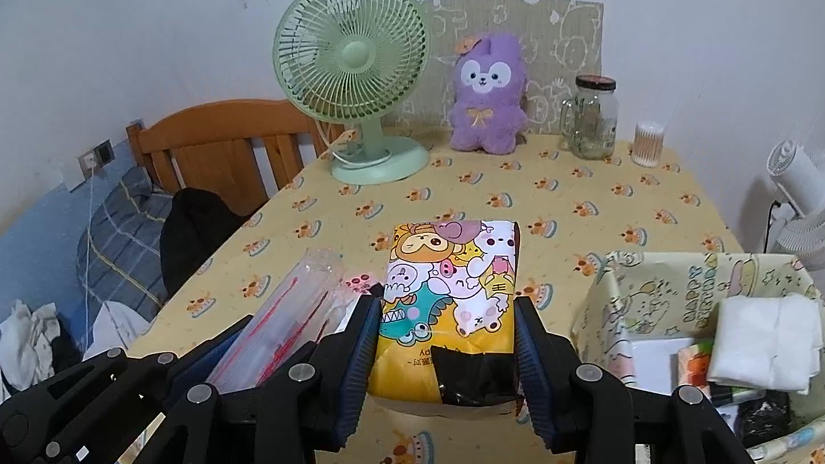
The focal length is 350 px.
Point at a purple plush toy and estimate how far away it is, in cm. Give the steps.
Location: (487, 101)
Edge pixels: (455, 93), (524, 93)
Size in the image = 524 - 455 = 69 px
Real size ≈ 12.3 cm
Depth = focal length · real size / size in the image = 350 · 12.3 / 69 = 62.4 cm
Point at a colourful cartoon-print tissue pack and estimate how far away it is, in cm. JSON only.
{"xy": [447, 291], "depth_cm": 11.7}
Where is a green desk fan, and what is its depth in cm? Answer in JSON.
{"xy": [356, 75], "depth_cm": 42.6}
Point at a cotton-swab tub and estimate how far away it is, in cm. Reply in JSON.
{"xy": [647, 143], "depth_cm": 53.5}
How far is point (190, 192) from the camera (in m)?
0.728
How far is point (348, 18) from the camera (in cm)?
39.3
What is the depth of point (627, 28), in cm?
54.0
